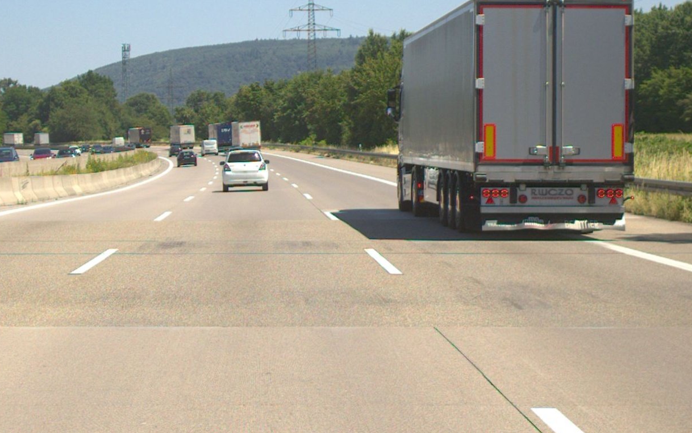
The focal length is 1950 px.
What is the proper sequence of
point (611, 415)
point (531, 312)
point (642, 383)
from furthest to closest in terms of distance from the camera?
point (531, 312) > point (642, 383) > point (611, 415)

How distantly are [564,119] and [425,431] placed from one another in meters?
20.5

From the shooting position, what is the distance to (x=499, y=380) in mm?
12810

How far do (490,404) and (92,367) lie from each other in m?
3.12

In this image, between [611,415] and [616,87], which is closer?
[611,415]

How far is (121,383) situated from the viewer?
12.5 metres

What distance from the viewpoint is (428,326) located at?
54.2 feet

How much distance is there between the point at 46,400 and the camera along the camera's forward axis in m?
11.6

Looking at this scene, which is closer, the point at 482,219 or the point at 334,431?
the point at 334,431

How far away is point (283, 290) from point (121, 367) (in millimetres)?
6847

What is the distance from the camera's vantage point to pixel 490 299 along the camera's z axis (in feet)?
63.9

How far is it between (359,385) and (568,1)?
62.2 feet

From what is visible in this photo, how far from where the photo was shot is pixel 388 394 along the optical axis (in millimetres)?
12077

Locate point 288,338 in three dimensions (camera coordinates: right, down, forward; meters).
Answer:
(-0.45, 0.96, 15.50)

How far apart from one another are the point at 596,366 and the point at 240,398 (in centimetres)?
306

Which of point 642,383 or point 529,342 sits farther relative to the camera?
point 529,342

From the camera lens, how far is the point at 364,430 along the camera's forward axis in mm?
10527

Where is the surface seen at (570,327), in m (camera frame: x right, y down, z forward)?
(1.90, 0.93, 16.54)

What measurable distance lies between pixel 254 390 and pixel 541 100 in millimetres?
18923

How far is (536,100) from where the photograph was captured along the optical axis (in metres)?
30.5

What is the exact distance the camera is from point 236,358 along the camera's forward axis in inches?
552

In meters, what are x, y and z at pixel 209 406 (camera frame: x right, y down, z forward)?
(-0.80, 1.11, 11.49)

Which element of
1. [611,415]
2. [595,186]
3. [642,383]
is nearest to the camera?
[611,415]
